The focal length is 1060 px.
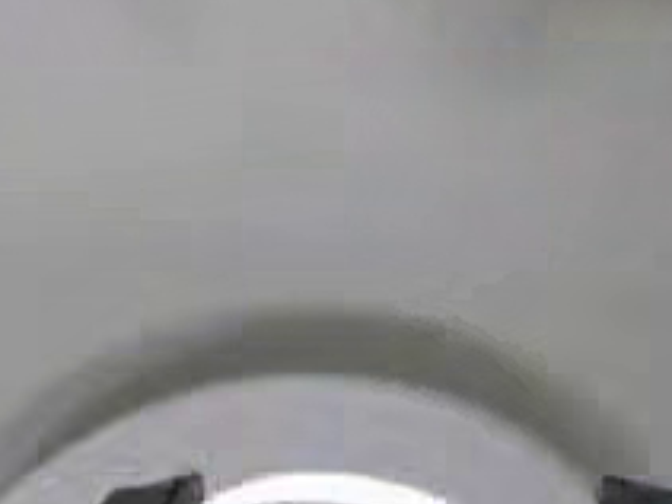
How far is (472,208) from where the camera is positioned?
0.412 metres

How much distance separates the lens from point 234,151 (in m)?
0.406

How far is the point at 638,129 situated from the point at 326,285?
139mm

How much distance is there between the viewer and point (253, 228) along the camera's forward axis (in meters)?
0.405

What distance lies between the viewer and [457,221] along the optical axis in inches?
16.19

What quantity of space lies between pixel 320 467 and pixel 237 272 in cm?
7.9

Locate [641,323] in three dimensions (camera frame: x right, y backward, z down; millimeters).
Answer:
(121, -414, 28)

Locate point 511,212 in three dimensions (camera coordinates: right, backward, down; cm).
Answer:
(6.9, -41.3, -1.5)

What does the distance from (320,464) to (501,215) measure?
11.9 centimetres

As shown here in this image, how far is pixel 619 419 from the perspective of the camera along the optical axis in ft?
1.349

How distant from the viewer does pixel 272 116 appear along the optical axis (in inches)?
16.08

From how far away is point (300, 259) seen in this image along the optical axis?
406mm

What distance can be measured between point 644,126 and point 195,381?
0.203 m

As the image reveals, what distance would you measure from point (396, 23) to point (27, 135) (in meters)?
0.148

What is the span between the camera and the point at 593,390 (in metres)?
0.411

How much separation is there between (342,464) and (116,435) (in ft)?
0.270

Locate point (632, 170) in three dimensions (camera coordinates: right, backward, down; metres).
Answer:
(0.118, -0.418, -0.032)

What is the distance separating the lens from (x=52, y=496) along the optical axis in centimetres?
37.4
